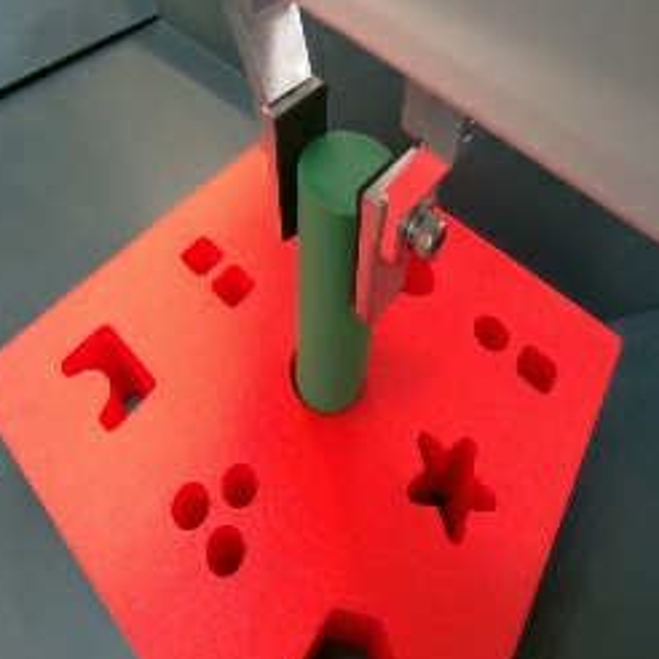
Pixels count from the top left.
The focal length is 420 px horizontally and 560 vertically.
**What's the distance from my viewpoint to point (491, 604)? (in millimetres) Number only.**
157

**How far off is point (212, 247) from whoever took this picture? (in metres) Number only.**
0.236

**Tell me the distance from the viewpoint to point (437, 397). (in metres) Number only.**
0.198

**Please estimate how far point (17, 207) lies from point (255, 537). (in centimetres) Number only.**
28.4

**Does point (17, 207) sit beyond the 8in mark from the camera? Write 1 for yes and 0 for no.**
1

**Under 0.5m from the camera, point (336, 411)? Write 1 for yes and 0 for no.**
1

